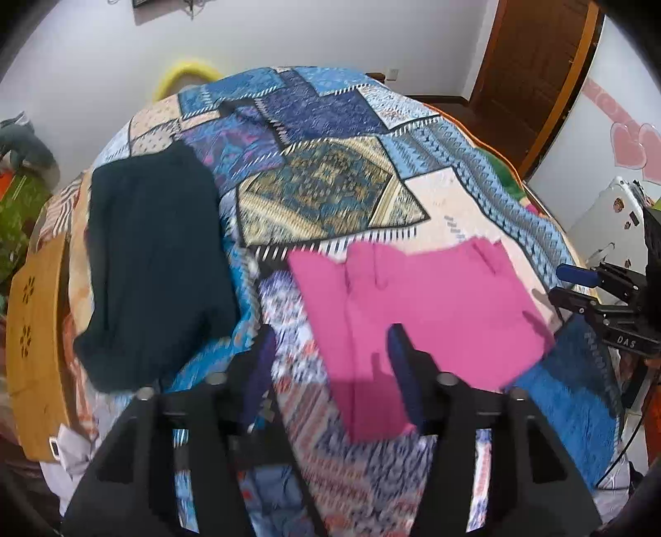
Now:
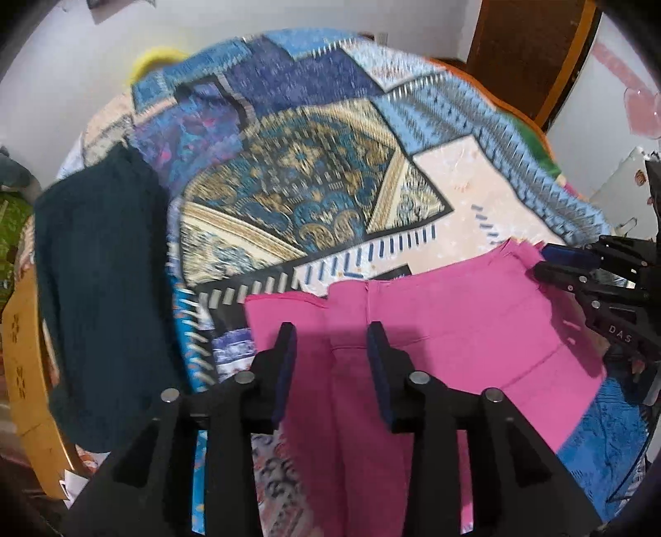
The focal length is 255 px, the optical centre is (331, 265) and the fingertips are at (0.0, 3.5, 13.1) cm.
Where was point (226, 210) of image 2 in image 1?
[273, 201]
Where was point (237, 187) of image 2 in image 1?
[281, 187]
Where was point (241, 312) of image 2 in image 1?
[282, 265]
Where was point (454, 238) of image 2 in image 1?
[430, 237]
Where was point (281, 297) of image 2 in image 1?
[315, 256]
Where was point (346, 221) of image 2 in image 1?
[355, 218]
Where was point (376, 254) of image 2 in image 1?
[374, 240]
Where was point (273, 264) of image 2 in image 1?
[305, 239]
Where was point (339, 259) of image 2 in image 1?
[349, 240]
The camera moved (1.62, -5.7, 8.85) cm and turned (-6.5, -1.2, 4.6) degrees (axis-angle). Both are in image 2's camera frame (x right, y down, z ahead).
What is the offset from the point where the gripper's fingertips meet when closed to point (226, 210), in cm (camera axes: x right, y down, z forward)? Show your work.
Same point in image 1: (273, 201)
Lens distortion: too large to triangulate
Depth by eye ≈ 18.9 cm
Right of the camera ≈ -8.5 cm
Down from the camera ≈ -4.4 cm
Offset = (right, down, depth) − fingertips = (-8.5, -4.4, 18.9) − (0.0, 3.5, 13.1) = (-8.5, -7.9, 5.8) cm
Between the fingers? no
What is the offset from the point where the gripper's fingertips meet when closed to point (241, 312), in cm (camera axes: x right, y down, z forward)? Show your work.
Same point in image 1: (282, 265)
Lens distortion: small
Without the rotation = (282, 265) rotated by (6.5, 1.2, -4.6) degrees = (286, 240)
Disparity in y = 240 − 312 = -72 px
Pixels from centre = 240 − 265 = -25 px
Depth = (focal length × move down − pixels from centre × move ahead) ÷ disparity = (255 × (-5.7) − (-25) × 8.85) ÷ (-72) = (-1453.5 − (-221.25)) ÷ (-72) = -1232.25 ÷ (-72) = 17.1 cm
Right of the camera ≈ -6.5 cm
Down from the camera ≈ 3.3 cm
Offset = (right, down, depth) − fingertips = (-6.5, 3.3, 17.1) − (0.0, 3.5, 13.1) = (-6.5, -0.2, 4.0) cm
Between the fingers? no
